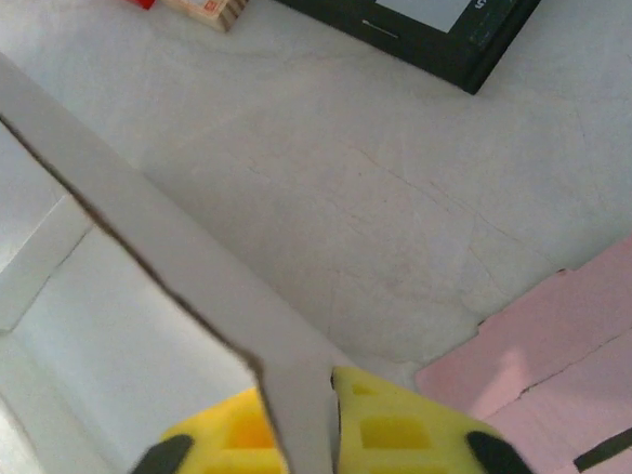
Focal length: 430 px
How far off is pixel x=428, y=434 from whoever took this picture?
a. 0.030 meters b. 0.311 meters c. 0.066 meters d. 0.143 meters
c
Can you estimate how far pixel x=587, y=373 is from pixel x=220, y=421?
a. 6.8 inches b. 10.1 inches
a
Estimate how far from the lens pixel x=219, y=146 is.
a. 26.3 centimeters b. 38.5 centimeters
a
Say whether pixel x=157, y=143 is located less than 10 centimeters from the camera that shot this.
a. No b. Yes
a
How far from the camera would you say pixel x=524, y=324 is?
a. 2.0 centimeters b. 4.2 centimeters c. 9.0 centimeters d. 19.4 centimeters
d
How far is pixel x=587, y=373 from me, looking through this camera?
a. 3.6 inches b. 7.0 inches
b
